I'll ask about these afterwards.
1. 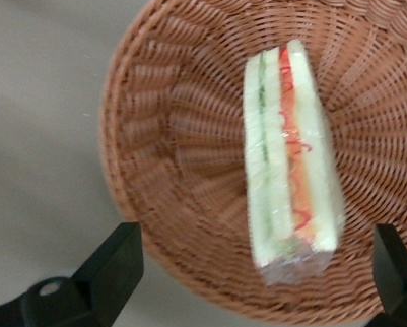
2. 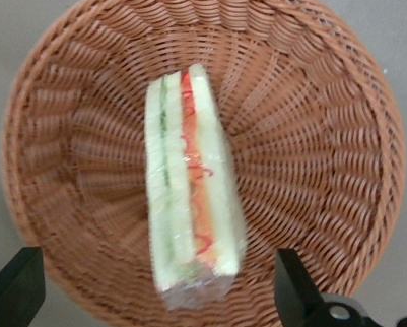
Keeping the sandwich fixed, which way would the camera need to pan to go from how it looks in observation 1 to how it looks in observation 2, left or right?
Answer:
right
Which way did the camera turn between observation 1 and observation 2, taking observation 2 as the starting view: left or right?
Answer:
left
